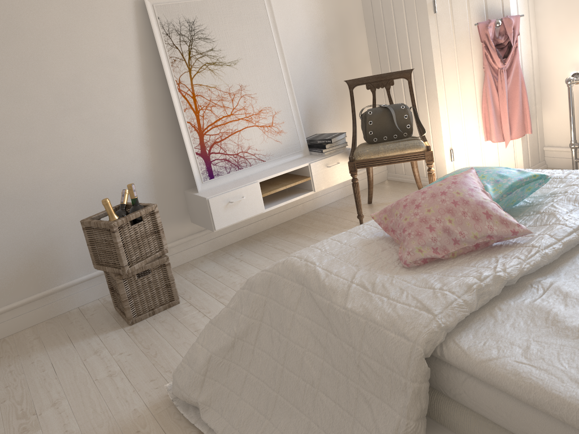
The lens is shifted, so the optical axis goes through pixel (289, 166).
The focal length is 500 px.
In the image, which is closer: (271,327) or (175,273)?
(271,327)

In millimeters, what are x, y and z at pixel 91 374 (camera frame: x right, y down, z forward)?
(-837, 879, 2112)

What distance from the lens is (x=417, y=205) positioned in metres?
1.52

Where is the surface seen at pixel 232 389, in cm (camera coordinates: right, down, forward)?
(-19, 73, 163)

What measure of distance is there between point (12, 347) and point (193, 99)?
5.29 ft

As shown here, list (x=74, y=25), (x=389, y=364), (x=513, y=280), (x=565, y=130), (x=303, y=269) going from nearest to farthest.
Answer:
(x=389, y=364)
(x=513, y=280)
(x=303, y=269)
(x=74, y=25)
(x=565, y=130)

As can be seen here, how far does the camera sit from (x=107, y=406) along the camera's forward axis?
1.88 meters

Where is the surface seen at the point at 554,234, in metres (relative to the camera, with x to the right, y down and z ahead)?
(0.73, 0.19, 1.37)

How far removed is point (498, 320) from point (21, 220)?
7.84 feet

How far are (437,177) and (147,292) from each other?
2177mm

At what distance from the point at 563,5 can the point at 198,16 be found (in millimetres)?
2354

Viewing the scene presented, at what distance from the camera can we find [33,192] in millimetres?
2632

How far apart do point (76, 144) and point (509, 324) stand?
2.36 m

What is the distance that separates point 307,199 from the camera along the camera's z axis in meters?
3.65

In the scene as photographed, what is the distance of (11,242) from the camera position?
259 cm

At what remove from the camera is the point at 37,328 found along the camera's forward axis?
2.63 meters

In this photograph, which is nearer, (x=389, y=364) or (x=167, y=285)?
(x=389, y=364)

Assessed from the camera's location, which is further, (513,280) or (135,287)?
(135,287)

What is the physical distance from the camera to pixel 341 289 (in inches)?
53.9

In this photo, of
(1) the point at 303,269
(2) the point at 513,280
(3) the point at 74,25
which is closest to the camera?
(2) the point at 513,280

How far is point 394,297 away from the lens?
1246mm

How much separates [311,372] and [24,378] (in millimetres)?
1494

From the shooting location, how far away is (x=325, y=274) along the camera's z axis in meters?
1.46
